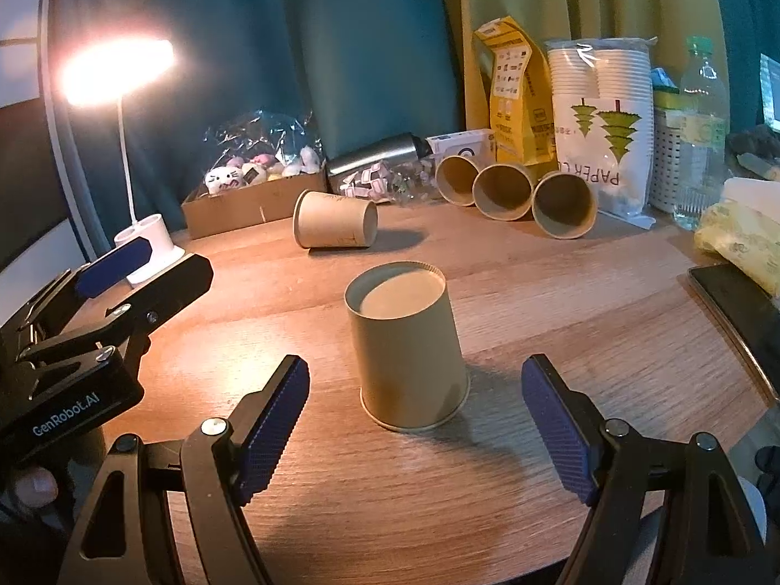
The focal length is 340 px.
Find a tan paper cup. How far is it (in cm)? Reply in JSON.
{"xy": [407, 347], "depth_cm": 15.4}
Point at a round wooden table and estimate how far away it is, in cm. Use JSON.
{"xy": [586, 303], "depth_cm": 25.0}
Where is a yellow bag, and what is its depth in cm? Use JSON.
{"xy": [511, 94], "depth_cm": 43.9}
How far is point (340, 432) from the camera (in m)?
0.182
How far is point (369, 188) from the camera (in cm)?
47.9
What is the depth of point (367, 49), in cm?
46.7
